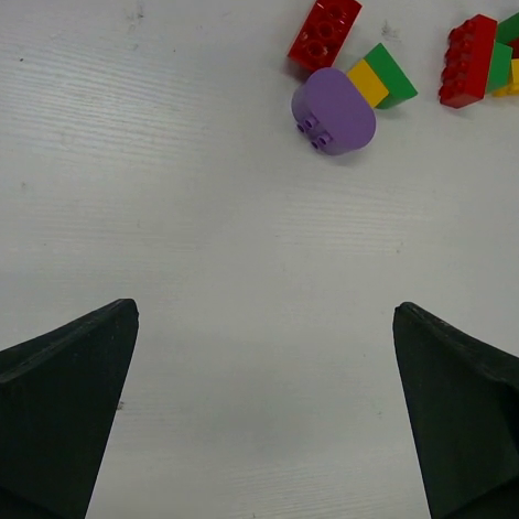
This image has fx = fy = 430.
Would lifting the green brick at column 378, row 58 straight up in the picture leave it on the right side of the image?

Yes

Of the two sideways gaps around the green brick at column 378, row 58, is the gap to the left border the smaller one?

No

